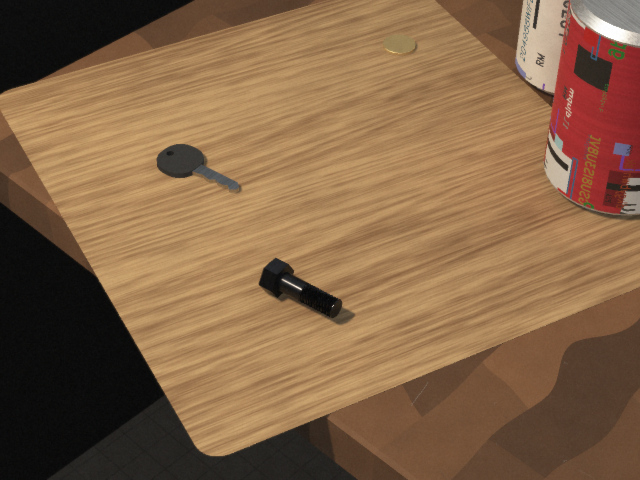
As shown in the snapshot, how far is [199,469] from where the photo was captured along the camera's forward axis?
60.48 inches

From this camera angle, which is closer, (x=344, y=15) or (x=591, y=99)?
(x=591, y=99)

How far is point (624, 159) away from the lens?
2.108 ft

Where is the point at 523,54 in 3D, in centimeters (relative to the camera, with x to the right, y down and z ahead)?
(11.6, -10.5, 74.4)

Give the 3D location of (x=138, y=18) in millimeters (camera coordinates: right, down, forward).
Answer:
(-175, -214, 1264)

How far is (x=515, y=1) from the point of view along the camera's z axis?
822 mm

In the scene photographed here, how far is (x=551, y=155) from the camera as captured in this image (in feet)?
2.222

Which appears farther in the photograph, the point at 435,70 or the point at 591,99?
the point at 435,70

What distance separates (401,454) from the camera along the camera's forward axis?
0.558 metres

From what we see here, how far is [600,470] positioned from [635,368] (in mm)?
63

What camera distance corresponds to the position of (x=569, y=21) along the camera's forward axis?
0.628 m

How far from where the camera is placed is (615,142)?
2.091 feet

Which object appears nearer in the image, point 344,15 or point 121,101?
point 121,101

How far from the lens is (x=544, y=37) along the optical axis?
2.368 feet

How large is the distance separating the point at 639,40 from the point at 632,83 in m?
0.023

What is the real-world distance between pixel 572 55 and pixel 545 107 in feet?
0.365

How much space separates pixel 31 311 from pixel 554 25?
0.797 meters
